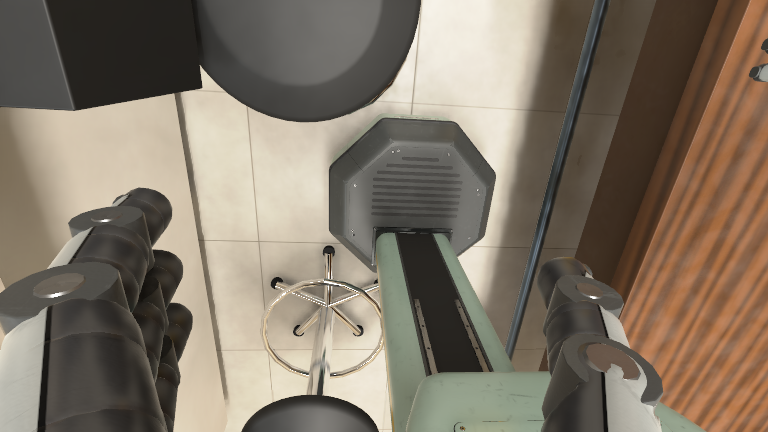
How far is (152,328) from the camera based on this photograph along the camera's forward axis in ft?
0.307

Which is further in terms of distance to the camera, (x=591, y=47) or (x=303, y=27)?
(x=591, y=47)

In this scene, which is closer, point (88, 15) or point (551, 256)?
point (88, 15)

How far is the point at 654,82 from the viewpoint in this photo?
62.1 centimetres

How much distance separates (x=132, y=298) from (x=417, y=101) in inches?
47.69

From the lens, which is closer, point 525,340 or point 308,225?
point 308,225

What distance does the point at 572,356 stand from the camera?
8.6 cm

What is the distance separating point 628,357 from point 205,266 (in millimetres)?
1532

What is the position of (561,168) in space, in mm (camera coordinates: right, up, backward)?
(512, 137, -1019)

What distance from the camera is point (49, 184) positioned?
2.024 ft

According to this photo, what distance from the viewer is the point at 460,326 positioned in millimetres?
713

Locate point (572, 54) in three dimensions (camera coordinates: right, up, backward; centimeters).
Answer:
(62.9, 53.9, -117.8)

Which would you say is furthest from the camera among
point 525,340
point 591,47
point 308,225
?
point 525,340

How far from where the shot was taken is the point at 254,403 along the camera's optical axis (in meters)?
1.719

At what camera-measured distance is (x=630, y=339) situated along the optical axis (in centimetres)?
70.1

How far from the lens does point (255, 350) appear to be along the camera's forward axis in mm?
1588

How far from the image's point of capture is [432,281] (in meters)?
0.856

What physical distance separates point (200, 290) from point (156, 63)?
106.3cm

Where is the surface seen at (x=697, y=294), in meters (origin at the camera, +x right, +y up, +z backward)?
(0.592, -0.148, -0.666)

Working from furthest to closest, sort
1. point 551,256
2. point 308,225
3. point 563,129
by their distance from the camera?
point 551,256
point 308,225
point 563,129

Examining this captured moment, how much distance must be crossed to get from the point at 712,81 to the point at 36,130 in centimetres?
106.2

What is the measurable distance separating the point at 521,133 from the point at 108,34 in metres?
1.227

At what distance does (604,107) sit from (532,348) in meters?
1.118
